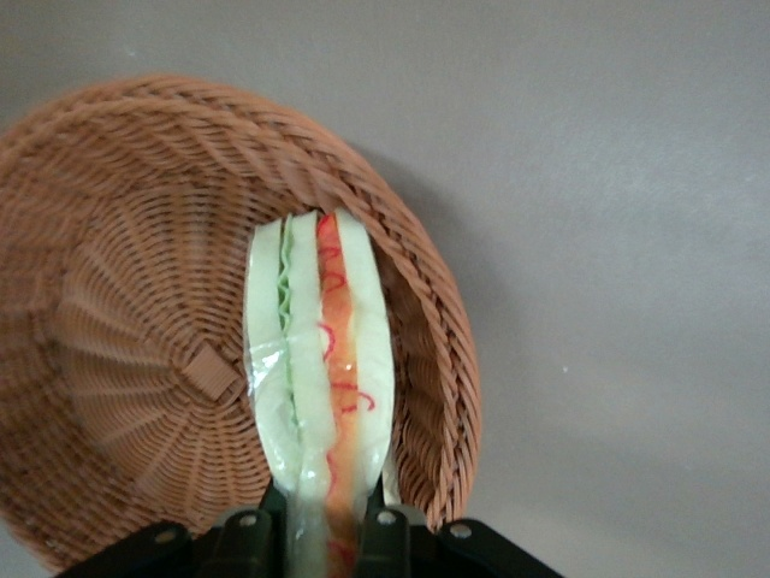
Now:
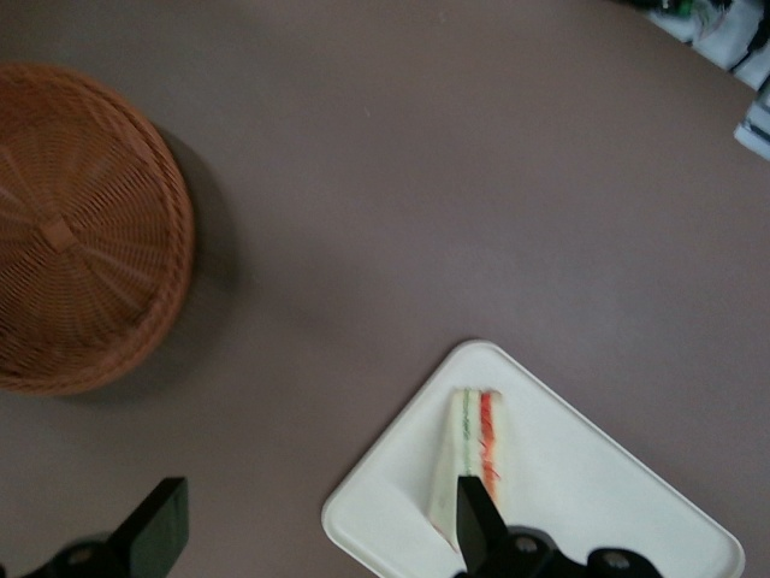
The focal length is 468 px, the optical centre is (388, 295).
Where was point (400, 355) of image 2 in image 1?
out of view
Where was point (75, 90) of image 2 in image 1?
[166, 112]
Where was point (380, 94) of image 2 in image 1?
out of view
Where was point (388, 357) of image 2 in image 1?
out of view
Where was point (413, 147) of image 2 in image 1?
out of view
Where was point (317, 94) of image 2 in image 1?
out of view
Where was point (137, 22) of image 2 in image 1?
out of view
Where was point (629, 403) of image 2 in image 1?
out of view
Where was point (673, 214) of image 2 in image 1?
out of view
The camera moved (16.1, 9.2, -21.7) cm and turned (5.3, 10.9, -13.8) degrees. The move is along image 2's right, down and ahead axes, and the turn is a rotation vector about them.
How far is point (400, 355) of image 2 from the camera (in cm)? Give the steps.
In image 1: out of view, so can't triangulate
Estimated depth ≈ 46.6 cm
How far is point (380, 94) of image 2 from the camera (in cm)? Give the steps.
In image 1: out of view, so can't triangulate
Estimated depth ≈ 44.6 cm
